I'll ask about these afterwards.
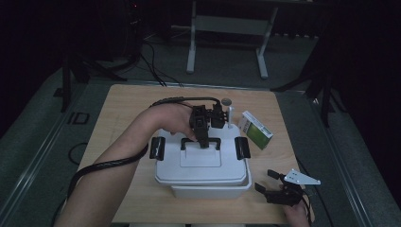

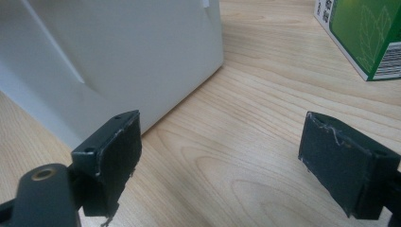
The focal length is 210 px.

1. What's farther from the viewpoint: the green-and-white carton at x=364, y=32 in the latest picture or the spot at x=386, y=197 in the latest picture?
The green-and-white carton at x=364, y=32 in the latest picture
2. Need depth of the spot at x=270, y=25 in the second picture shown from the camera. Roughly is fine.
Around 27 centimeters
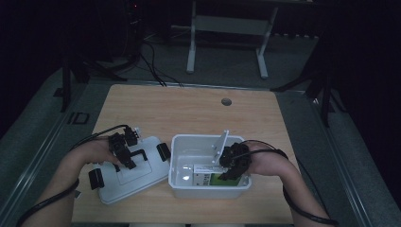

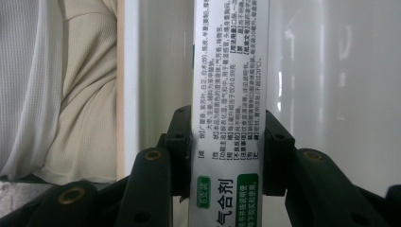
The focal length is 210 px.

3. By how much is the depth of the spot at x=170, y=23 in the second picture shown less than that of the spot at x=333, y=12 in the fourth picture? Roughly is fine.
8 centimeters
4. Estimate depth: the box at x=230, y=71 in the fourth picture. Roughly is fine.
Around 8 centimeters
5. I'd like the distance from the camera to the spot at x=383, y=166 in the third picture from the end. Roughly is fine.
Around 6 centimeters
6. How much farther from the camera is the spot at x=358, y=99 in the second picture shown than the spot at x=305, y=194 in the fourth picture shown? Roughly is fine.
9 centimeters
